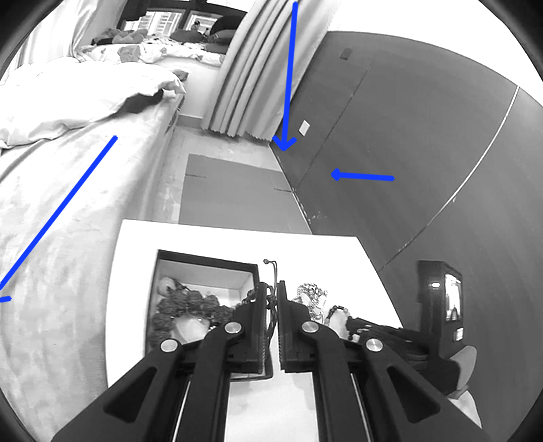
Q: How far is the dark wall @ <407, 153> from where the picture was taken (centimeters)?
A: 64
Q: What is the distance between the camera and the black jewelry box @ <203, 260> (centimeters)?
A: 20
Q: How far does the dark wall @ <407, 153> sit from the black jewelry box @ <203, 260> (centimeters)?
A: 81
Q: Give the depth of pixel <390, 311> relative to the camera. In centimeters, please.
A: 33
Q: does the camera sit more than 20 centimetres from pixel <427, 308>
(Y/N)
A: N
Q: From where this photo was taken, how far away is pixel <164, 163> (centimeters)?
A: 106
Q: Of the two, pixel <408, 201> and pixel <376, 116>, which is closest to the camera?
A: pixel <408, 201>
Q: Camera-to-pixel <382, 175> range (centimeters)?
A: 75
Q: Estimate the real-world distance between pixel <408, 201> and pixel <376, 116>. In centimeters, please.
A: 43
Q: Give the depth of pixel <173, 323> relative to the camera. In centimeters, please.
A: 18
